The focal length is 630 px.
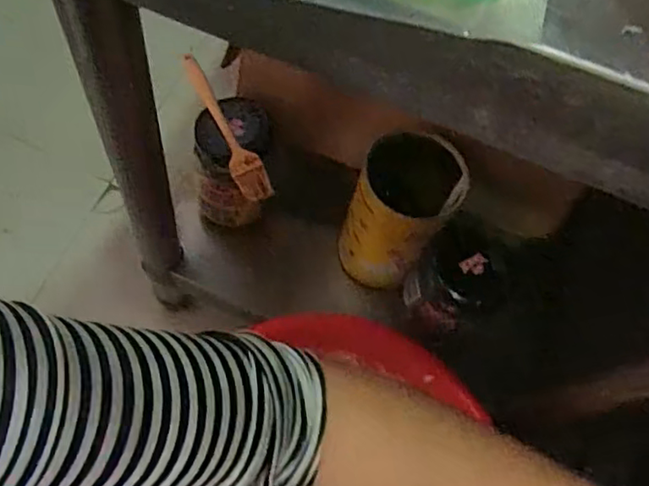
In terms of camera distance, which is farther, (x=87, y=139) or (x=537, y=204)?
(x=87, y=139)

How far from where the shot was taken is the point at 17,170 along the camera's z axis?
3.175 ft

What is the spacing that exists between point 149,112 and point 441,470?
31.0 centimetres

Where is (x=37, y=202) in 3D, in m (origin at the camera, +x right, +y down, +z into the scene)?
(-0.466, -0.065, 0.975)

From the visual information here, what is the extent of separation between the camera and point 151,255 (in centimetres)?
67.2

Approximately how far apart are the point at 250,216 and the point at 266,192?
0.414 ft

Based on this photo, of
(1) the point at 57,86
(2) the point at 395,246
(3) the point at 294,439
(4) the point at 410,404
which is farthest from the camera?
(1) the point at 57,86

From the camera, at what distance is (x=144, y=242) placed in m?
0.65

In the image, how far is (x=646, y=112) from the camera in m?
0.15

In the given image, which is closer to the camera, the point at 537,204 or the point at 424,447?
the point at 424,447

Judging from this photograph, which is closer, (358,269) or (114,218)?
(358,269)

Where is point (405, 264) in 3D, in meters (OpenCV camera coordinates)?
(0.086, 0.022, 0.692)

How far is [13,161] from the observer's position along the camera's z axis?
96.4 centimetres

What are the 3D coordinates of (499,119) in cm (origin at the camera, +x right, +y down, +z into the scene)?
(5.3, -3.8, 19.4)

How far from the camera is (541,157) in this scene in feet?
0.69

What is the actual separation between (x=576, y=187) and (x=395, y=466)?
46.5 cm

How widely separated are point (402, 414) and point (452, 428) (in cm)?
3.1

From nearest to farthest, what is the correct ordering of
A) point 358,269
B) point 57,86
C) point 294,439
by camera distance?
point 294,439 < point 358,269 < point 57,86

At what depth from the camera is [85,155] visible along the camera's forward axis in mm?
932

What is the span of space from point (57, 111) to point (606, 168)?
0.90 m

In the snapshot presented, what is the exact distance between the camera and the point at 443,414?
0.36 meters

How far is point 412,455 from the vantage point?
13.98 inches

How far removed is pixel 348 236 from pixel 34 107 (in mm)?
575
